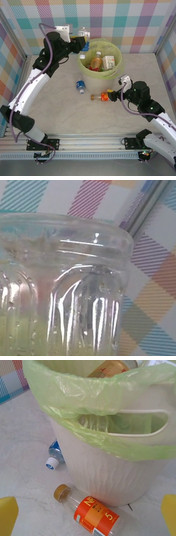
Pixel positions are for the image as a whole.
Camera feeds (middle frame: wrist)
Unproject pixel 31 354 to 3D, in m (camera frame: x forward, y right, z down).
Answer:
(0.086, -0.018, 0.027)

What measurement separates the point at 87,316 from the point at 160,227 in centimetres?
71.2

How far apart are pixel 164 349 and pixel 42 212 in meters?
0.49

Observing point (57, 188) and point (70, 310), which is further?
point (57, 188)

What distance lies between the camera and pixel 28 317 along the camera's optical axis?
0.09m

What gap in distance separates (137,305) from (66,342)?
2.465 ft

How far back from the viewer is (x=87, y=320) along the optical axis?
0.317 ft

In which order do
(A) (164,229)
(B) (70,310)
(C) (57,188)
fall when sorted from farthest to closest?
1. (A) (164,229)
2. (C) (57,188)
3. (B) (70,310)

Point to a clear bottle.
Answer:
(40, 313)

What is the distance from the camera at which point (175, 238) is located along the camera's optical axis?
2.467 ft

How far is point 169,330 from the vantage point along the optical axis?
2.530ft

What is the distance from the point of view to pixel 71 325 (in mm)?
93

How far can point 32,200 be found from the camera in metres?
0.51

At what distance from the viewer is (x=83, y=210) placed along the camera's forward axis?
63.7 cm

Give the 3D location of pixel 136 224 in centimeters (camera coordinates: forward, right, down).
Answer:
(78.4, 12.7, -11.7)

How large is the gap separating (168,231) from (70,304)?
70.6 centimetres

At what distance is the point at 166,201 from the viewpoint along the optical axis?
75.8cm
